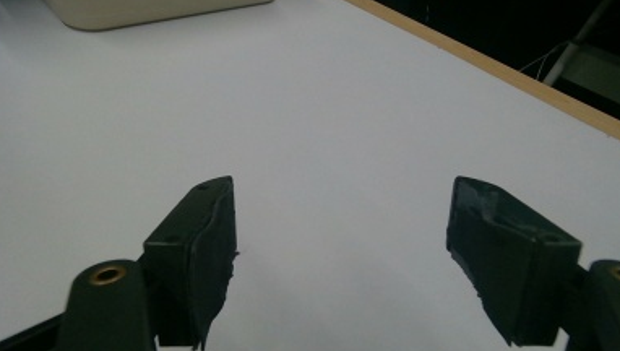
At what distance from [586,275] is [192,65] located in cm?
32.3

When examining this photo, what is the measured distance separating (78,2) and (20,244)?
0.242 m

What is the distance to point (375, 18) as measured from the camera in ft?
1.533

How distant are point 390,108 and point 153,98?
0.656ft

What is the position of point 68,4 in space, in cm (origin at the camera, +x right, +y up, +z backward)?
(-21.6, 15.4, -31.7)

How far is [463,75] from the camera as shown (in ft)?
1.267

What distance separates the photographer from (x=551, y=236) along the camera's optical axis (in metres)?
0.068

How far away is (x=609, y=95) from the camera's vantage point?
1.378 m

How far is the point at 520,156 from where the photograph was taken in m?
0.295

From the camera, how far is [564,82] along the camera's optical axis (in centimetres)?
145.4

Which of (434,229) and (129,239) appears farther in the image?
(434,229)

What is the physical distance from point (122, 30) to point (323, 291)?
0.324 m

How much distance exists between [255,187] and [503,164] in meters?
0.201

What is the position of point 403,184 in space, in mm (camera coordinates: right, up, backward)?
(67, -6, -252)

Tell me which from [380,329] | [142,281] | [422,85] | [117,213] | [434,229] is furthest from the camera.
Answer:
[422,85]

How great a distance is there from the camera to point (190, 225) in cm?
7.3

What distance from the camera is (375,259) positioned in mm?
204

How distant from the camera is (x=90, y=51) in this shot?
0.314 meters

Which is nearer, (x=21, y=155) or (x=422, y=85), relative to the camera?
(x=21, y=155)

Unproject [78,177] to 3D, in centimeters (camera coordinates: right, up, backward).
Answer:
(-14.1, -0.2, -21.4)

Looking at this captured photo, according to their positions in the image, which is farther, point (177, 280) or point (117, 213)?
point (117, 213)

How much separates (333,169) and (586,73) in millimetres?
1628

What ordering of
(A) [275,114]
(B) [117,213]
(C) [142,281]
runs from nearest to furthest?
(C) [142,281], (B) [117,213], (A) [275,114]
